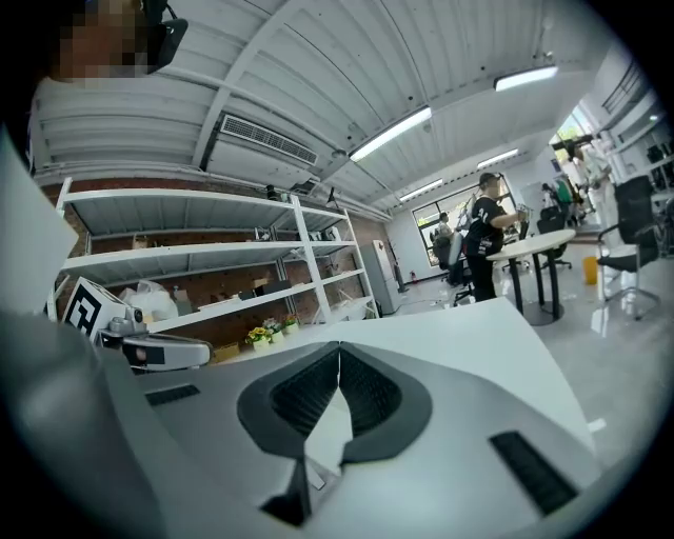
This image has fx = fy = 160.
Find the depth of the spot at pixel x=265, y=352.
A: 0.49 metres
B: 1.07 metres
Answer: B
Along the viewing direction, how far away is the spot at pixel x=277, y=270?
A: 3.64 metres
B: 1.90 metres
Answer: B
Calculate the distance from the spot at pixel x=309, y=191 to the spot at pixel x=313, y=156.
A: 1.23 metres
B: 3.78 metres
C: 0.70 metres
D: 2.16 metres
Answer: C
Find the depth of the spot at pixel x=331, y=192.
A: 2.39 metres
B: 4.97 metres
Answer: A
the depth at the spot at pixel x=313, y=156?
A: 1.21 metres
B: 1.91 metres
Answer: B
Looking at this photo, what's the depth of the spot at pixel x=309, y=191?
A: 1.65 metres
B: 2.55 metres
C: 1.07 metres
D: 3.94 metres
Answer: B
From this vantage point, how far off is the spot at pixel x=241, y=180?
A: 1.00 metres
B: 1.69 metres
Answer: B
